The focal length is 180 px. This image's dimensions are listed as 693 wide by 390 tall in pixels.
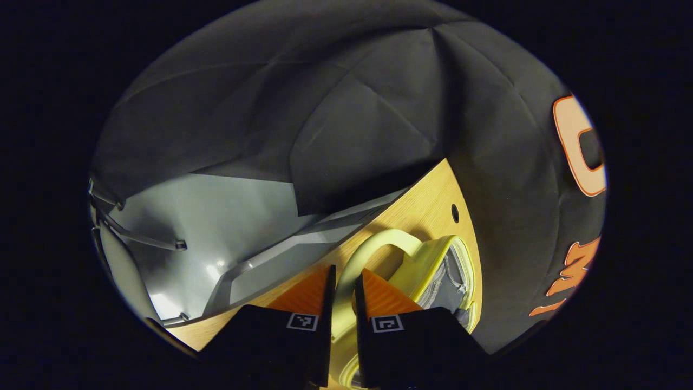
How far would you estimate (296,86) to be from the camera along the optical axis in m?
0.344

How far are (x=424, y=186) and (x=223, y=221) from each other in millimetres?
847

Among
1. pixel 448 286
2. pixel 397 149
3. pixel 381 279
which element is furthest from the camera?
pixel 397 149

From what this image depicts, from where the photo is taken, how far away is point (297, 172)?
729 millimetres

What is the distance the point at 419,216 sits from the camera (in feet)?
0.907

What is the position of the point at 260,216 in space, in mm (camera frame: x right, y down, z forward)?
(-435, 107, 802)

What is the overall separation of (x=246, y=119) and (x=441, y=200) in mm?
566

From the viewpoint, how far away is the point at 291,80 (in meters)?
0.316

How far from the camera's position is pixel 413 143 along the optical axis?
0.493m

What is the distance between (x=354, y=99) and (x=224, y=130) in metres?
0.389

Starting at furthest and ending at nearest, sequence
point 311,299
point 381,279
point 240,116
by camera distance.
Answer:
point 240,116, point 381,279, point 311,299

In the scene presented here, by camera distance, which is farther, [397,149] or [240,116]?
[397,149]

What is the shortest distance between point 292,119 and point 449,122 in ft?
1.568

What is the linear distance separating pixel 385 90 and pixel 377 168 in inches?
12.65

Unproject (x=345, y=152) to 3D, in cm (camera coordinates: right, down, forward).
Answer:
(0.0, -18.0, 58.5)

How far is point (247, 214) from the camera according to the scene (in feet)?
2.509

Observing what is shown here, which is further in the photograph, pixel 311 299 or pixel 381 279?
pixel 381 279

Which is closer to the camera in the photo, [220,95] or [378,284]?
[378,284]

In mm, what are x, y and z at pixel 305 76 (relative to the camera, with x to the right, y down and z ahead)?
(-98, -337, 318)

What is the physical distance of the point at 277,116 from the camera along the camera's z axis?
0.441 metres

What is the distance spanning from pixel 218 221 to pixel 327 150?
637mm

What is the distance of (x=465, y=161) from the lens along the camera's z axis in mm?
410

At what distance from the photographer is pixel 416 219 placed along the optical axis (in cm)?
26.8
